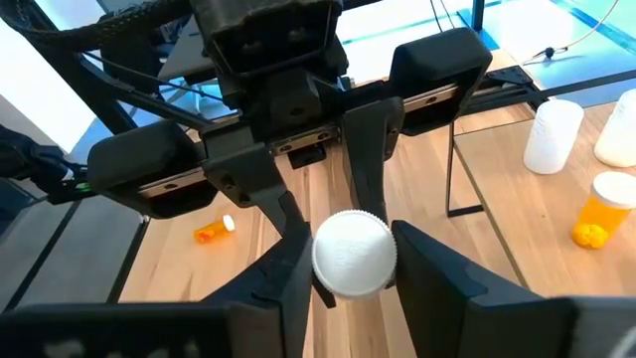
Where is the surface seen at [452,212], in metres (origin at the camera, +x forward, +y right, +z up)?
(0.457, 0.182, -0.048)

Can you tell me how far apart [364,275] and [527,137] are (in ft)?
1.002

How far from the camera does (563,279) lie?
9.12 inches

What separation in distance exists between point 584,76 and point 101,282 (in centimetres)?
280.5

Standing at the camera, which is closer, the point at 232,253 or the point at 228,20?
the point at 228,20

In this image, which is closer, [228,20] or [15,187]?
[228,20]

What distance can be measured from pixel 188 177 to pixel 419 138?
479mm

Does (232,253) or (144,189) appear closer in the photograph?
(144,189)

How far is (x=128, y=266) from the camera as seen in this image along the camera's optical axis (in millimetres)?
538

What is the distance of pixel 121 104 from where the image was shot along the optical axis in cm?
57.2

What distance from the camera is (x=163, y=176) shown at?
155 millimetres

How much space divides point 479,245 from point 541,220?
0.528 ft

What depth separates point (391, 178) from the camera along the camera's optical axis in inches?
20.78

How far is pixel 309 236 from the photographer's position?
0.306ft

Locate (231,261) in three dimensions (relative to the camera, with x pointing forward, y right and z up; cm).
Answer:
(49.5, -14.4, -12.7)

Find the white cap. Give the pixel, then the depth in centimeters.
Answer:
[350, 253], 9.6 centimeters

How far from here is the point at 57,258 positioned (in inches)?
70.39

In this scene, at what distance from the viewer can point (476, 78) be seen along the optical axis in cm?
15.6
